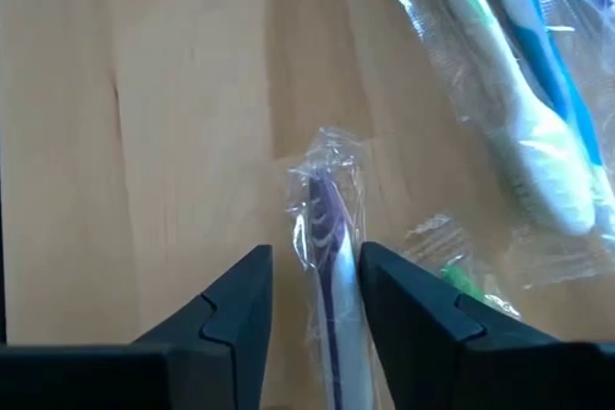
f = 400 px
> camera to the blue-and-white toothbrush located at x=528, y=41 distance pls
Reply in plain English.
Estimated at 0.090 metres.
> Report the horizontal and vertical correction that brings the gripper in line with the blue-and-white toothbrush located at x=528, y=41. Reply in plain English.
Move 0.045 metres to the right and 0.056 metres up to align with the blue-and-white toothbrush located at x=528, y=41.
